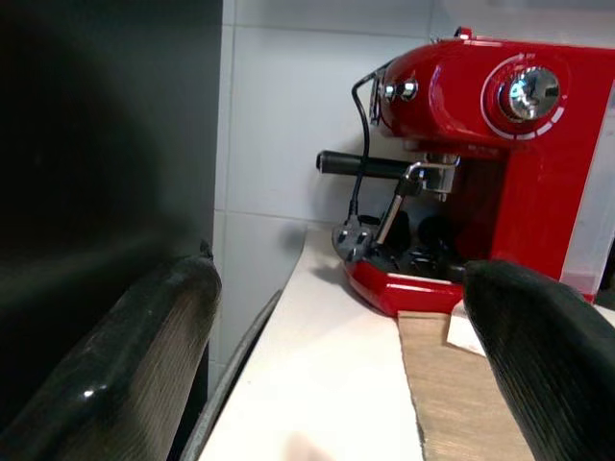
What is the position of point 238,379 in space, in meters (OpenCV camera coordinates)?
(-0.047, 0.100, 0.262)

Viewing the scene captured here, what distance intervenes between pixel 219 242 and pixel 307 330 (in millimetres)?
342

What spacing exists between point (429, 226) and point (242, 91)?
0.349 meters

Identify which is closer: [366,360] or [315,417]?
[315,417]

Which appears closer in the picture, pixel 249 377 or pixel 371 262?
pixel 249 377

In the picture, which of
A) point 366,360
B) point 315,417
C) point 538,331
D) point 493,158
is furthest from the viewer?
point 493,158

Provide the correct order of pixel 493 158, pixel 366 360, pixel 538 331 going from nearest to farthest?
pixel 538 331, pixel 366 360, pixel 493 158

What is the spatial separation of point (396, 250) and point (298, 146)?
0.745ft

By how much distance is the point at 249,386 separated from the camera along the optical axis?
24.9 cm

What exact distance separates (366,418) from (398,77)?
1.020 feet

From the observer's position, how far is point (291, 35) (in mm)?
578

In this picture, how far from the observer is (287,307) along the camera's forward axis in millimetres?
387

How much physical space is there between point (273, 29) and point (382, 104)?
27.2cm

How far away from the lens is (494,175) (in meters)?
0.393

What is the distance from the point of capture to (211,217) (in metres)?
0.613

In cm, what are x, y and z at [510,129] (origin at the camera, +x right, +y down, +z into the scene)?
(18.6, -9.4, 35.2)

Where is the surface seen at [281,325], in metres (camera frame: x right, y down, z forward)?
(-0.024, 0.084, 0.348)

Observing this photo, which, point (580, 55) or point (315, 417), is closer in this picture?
point (315, 417)

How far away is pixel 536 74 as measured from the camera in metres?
0.331

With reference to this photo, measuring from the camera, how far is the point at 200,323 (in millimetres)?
87

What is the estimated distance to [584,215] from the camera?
0.370m

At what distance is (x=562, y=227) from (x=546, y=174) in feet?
0.179

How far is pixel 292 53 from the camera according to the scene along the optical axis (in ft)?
1.912
